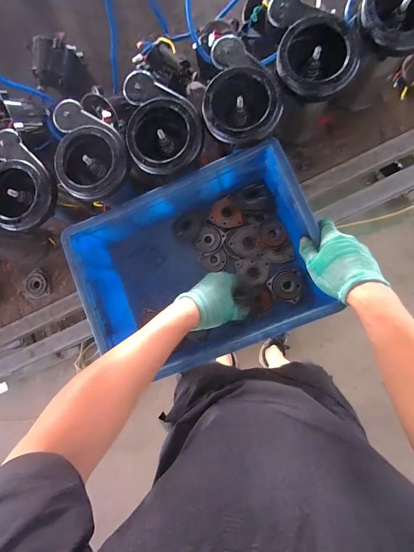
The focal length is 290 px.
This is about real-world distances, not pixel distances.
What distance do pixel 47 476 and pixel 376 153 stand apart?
0.741m

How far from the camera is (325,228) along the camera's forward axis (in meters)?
0.444

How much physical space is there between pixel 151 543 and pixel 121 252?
51.2 cm

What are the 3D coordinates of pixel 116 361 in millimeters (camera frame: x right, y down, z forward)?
(-115, 108, 367)

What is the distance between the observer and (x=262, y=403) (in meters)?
0.398

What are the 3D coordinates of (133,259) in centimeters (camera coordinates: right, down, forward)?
(-16.4, -3.7, 64.5)

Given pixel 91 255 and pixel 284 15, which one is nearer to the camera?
pixel 284 15

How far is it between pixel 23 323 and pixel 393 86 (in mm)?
935

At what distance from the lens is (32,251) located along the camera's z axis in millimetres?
706

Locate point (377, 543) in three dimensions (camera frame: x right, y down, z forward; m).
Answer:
(0.117, 0.182, 0.197)

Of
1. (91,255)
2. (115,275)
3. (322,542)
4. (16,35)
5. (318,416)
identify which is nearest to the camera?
(322,542)

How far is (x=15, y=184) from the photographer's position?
53.1cm

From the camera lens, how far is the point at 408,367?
13.07 inches

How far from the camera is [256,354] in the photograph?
131.9 centimetres

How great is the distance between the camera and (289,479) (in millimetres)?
249

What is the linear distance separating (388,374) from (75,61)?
81.8cm

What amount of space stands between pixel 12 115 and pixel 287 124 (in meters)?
0.557

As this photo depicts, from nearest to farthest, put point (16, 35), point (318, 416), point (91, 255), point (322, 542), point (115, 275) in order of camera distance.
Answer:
1. point (322, 542)
2. point (318, 416)
3. point (91, 255)
4. point (115, 275)
5. point (16, 35)

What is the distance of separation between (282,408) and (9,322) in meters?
0.637

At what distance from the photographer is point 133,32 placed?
671 millimetres

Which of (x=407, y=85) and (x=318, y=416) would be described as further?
(x=407, y=85)

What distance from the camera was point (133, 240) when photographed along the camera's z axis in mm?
635
